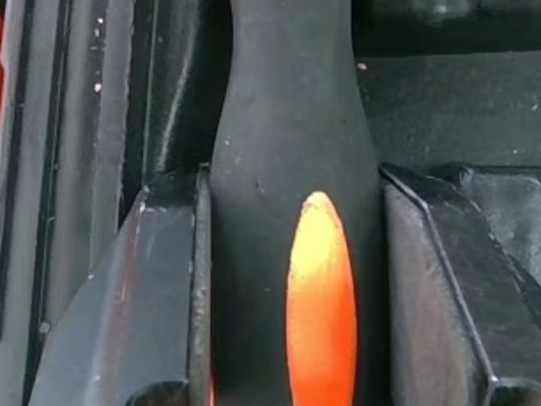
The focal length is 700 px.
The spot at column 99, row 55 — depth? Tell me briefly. About 9.3 cm.
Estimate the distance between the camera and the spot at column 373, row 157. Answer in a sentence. It's 8.4 cm away.
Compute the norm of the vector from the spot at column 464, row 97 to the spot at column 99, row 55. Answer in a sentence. The distance is about 5.2 cm.
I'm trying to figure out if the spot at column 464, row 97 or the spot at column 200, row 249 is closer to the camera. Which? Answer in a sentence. The spot at column 200, row 249 sits closer.
